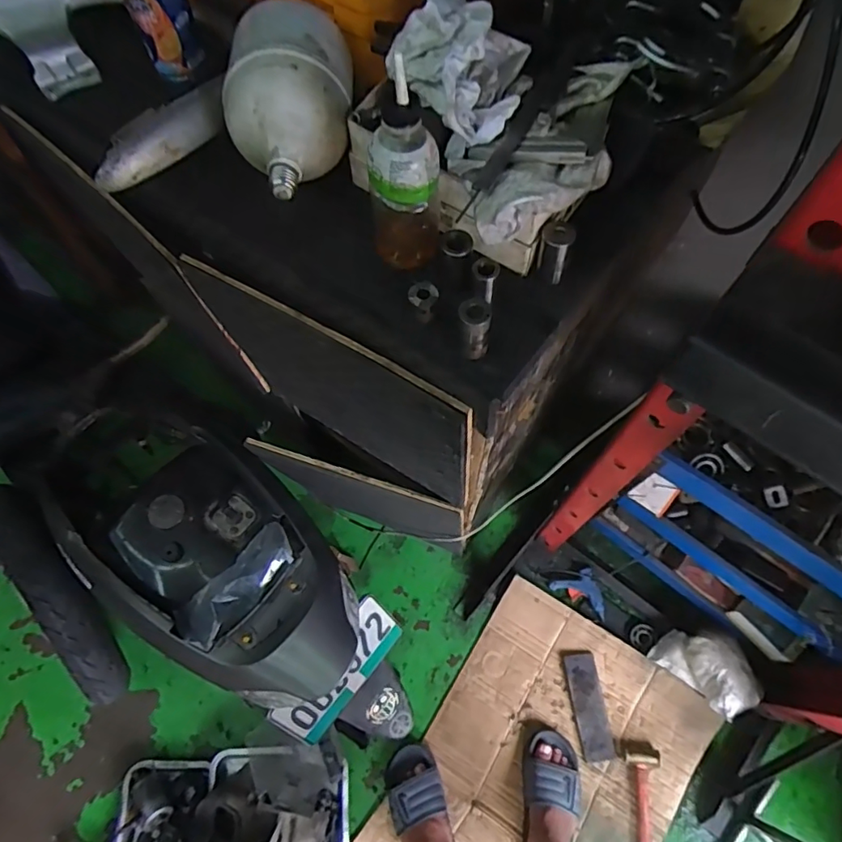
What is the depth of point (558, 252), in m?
0.48
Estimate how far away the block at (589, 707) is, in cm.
117.9
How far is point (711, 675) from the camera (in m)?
1.10
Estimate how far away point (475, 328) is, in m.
0.45
